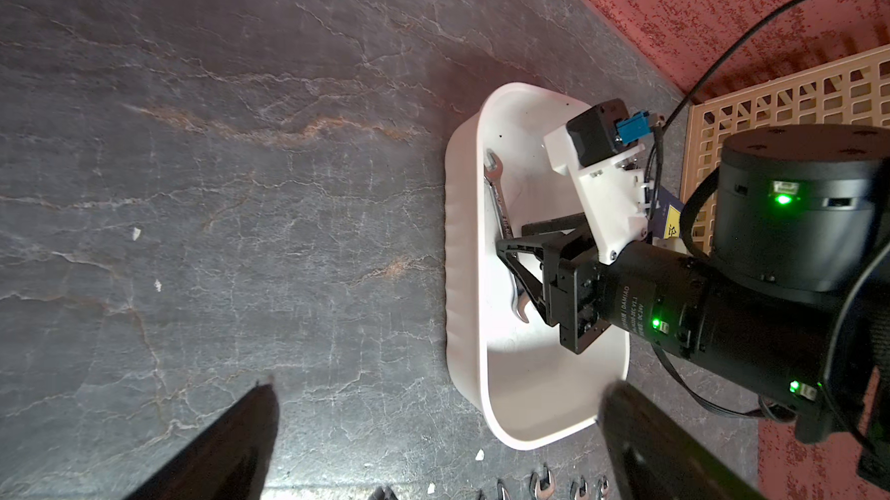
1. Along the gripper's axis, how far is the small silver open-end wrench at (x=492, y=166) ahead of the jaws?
9.4 inches
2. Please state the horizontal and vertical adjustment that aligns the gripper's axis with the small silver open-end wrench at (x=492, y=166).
2.0 inches to the right, 1.0 inches down
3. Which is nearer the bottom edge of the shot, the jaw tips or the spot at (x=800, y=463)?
the spot at (x=800, y=463)
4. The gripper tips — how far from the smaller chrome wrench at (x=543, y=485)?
12.4 inches
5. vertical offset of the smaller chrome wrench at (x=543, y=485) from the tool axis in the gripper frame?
10.9 inches down
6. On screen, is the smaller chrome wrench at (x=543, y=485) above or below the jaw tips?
below
